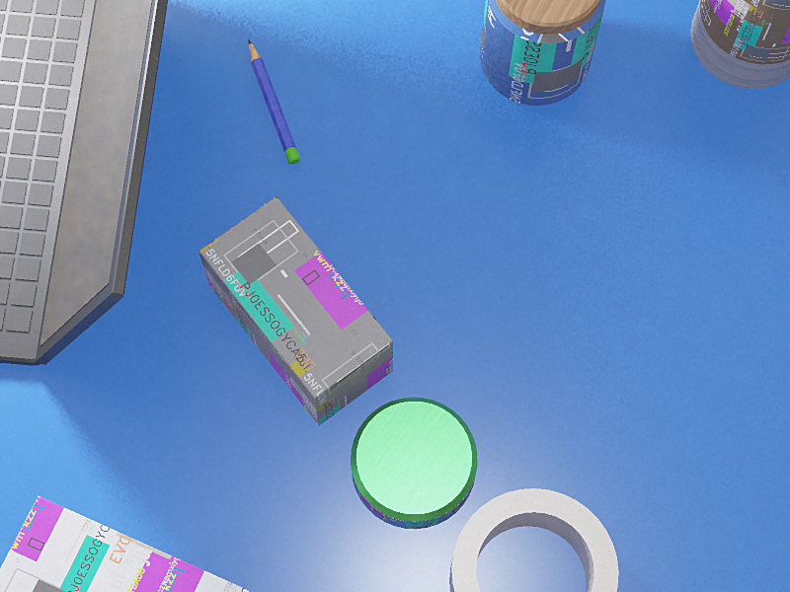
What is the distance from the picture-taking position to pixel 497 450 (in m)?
1.146

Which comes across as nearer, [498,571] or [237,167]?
[498,571]

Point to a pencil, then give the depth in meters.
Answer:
(274,107), 1.220 meters

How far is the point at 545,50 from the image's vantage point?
114.1cm

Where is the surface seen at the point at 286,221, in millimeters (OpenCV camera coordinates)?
(-73, -50, 1122)

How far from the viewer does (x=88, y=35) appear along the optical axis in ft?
4.051

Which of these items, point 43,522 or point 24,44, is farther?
point 24,44

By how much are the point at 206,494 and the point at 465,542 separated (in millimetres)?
185

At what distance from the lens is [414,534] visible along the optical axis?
112.8cm

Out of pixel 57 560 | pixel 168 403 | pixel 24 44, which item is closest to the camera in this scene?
pixel 57 560

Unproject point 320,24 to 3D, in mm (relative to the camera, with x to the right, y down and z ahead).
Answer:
(-56, -204, 1252)

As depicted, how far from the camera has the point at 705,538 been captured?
3.698 feet

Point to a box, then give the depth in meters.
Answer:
[297, 310], 1.102 meters

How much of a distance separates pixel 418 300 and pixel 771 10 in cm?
31.3

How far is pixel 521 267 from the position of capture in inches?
46.83

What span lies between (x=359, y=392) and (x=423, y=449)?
68 mm

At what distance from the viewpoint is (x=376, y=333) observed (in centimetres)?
109.7

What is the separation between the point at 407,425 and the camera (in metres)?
1.116

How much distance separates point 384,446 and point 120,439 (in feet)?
0.609
